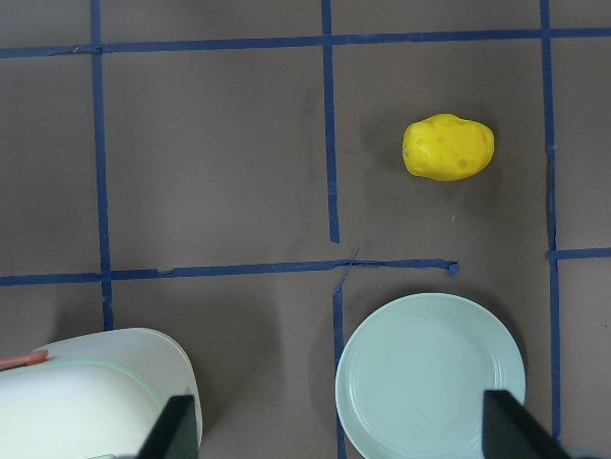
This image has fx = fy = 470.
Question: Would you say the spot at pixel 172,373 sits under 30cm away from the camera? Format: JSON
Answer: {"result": false}

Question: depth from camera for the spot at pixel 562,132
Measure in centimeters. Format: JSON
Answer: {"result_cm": 51.4}

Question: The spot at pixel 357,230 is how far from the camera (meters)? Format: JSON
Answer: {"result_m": 0.508}

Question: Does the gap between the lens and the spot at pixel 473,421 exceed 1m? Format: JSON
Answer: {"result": false}

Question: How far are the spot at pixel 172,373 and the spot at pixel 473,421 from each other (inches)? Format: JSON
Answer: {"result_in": 12.6}

